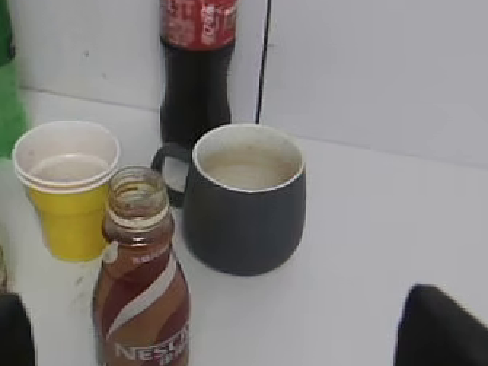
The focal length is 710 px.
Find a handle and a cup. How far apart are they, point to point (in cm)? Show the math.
Handle: pixel (174, 150), depth ≈ 51.9 cm
Cup: pixel (242, 201), depth ≈ 46.5 cm
Difference in the image plane ≈ 6.1 cm
Depth difference = 51.9 − 46.5 = 5.4 cm
Distance = √(difference in the image plane² + depth difference²) = √(6.1² + 5.4²) = 8.1 cm
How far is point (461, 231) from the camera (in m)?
0.560
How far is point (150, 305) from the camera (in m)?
0.376
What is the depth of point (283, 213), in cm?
48.1
